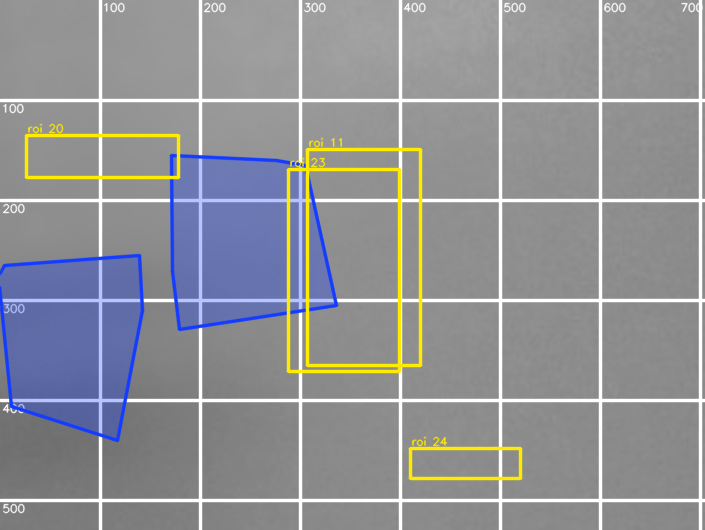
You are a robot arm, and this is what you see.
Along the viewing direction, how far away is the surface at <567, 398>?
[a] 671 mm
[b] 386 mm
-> [a]
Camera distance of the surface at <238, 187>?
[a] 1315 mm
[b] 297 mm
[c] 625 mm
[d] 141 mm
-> [c]
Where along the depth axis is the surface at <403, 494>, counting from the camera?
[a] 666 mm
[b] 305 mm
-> [a]
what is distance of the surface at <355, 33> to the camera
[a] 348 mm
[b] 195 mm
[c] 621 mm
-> [c]
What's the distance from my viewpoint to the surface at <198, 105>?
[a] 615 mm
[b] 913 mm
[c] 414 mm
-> [a]
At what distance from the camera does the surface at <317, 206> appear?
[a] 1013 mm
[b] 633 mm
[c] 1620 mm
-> [b]
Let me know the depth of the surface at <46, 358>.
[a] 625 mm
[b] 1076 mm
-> [a]
